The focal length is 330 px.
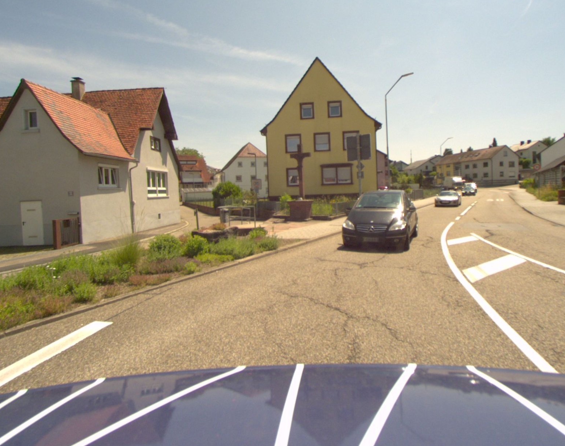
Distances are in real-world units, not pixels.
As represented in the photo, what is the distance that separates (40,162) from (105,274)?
1218 cm

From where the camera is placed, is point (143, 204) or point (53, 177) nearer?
point (53, 177)

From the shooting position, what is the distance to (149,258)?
7202 millimetres

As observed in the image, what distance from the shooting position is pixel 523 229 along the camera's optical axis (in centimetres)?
1284

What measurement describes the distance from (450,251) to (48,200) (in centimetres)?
1641

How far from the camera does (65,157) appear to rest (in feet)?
49.3

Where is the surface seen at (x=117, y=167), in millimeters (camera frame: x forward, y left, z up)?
(17692, 8521, 2955)

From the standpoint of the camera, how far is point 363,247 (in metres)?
9.71

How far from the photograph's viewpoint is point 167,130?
2336 centimetres

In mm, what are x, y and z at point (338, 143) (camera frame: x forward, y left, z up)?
(27091, -4775, 6685)

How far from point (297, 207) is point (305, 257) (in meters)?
7.94

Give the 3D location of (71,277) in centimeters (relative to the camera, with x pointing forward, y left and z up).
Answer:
(598, 358, -90)

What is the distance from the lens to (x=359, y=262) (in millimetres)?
8038

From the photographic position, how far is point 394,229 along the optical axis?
9001 millimetres

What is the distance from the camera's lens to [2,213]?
15.8m

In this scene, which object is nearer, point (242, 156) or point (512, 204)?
point (512, 204)

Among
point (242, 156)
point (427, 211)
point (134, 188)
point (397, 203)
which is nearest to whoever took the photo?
point (397, 203)

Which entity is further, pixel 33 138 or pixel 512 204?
pixel 512 204

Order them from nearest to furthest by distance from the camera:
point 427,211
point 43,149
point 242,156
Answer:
1. point 43,149
2. point 427,211
3. point 242,156

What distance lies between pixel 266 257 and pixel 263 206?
62.5 feet

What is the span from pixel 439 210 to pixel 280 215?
11955 mm

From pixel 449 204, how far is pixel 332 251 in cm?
2008

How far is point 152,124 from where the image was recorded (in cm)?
2005
